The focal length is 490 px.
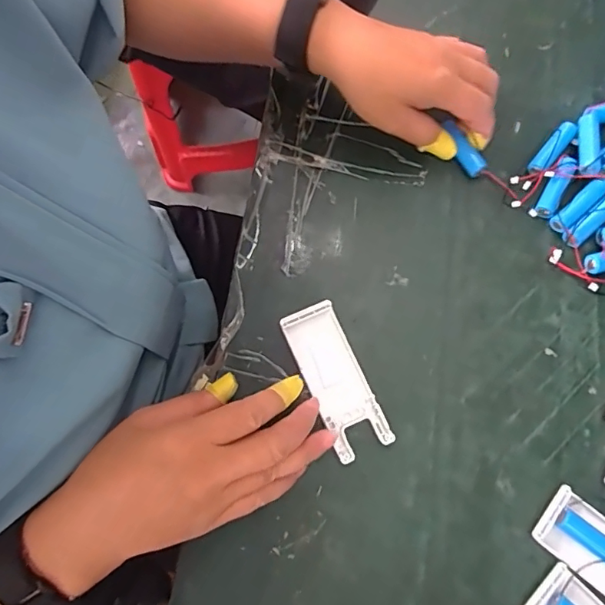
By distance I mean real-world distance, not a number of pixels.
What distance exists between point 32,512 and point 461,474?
26.3cm

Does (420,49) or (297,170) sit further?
(297,170)

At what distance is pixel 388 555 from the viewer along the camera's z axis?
1.033ft

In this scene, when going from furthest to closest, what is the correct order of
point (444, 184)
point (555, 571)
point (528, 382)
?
point (444, 184) → point (528, 382) → point (555, 571)

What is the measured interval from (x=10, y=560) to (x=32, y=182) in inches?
8.00

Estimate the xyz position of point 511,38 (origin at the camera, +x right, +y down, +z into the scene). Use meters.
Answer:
(0.180, -0.228, 0.419)

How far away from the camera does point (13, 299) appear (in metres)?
0.254

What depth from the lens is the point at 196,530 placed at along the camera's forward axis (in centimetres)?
28.7

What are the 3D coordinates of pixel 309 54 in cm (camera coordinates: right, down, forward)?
(0.5, -17.3, 33.9)

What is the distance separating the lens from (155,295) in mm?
343

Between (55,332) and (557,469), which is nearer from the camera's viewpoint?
(55,332)

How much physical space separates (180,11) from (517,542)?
42.5 centimetres

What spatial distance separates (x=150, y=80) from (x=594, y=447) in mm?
959

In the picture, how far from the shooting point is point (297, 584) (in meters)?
0.309

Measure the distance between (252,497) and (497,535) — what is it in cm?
16.0

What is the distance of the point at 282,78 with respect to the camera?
1.387 ft

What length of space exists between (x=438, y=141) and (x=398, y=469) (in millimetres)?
241

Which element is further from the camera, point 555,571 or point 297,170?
point 297,170

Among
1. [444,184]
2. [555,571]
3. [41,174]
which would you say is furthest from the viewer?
[444,184]

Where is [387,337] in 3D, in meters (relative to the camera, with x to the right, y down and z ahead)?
(0.062, 0.026, 0.355)

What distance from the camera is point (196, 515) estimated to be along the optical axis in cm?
27.7

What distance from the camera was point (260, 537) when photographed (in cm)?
31.8

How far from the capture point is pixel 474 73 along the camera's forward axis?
0.344m
